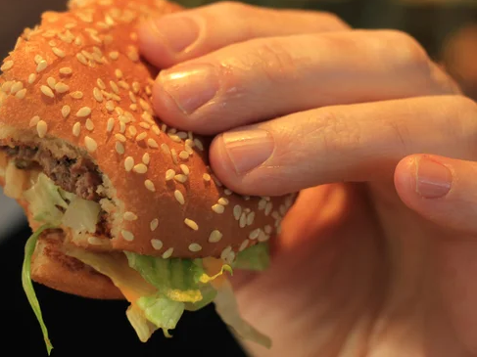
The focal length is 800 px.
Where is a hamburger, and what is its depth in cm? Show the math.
Location: (114, 170)
Endpoints: (37, 26), (263, 343)
Size in pixels = √((263 − 37)² + (343 − 26)²) = 389 px
Actual size ≈ 10.0 cm
Depth = focal length × actual size / size in pixels = 800 × 10.0 / 389 = 20.6 cm
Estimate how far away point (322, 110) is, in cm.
21.3
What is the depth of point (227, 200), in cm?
20.9
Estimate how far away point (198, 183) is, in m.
0.205
